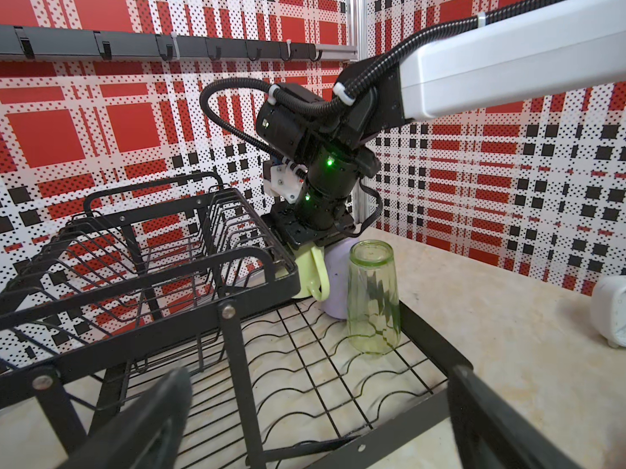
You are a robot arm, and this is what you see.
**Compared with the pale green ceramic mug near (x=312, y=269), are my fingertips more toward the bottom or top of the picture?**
bottom

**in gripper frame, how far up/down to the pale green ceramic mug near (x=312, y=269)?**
148 mm down

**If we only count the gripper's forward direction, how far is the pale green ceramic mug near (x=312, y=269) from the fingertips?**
265 mm

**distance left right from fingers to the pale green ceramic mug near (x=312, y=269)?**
5 mm to the left

